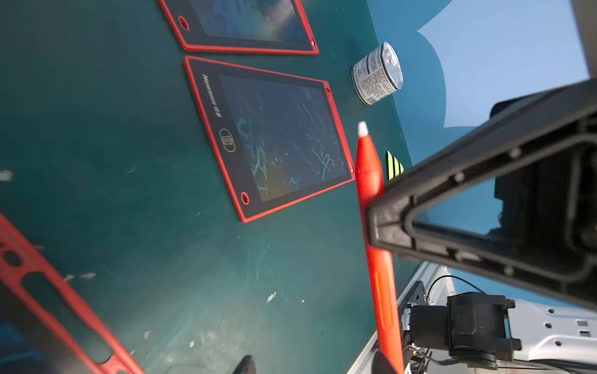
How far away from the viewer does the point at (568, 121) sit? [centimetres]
6.5cm
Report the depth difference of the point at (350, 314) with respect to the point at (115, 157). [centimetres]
12.3cm
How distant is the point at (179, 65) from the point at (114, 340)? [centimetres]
19.4cm
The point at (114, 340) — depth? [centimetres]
14.8cm
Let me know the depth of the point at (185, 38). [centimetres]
23.5cm
